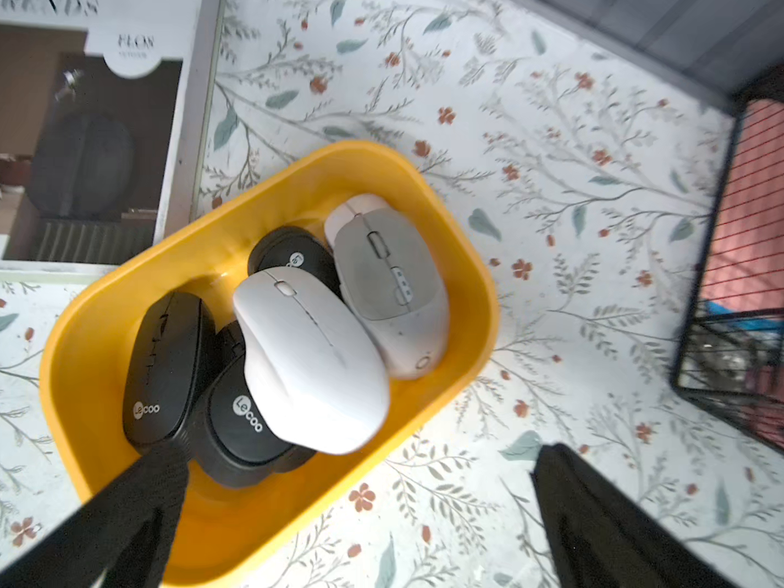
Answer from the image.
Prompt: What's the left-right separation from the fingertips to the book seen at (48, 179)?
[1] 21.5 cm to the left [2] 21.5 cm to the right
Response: [1] 21.5 cm to the left

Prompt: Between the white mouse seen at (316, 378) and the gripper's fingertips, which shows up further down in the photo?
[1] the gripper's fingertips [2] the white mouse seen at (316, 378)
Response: [1] the gripper's fingertips

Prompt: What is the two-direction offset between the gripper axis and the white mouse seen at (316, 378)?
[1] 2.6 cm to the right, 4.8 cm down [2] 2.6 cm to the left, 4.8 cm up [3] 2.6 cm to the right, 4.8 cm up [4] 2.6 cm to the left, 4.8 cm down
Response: [4] 2.6 cm to the left, 4.8 cm down

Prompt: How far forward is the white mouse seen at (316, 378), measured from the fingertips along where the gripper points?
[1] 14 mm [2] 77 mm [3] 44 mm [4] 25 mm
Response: [2] 77 mm

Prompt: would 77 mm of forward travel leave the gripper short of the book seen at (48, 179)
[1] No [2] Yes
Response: [2] Yes

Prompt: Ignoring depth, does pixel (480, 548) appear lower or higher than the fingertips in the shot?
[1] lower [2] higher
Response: [1] lower

